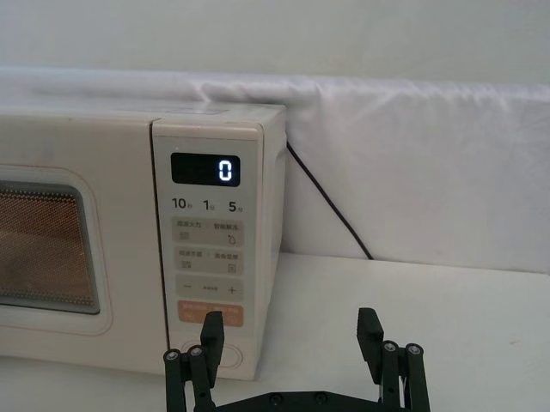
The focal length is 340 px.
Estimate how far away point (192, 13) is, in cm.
59.4
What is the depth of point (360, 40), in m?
0.580
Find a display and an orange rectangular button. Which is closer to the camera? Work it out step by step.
Display: pixel (192, 167), depth ≈ 25.8 cm
Orange rectangular button: pixel (192, 312), depth ≈ 30.5 cm
Comparison: 25.8 < 30.5
Closer: display
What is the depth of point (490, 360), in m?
0.391
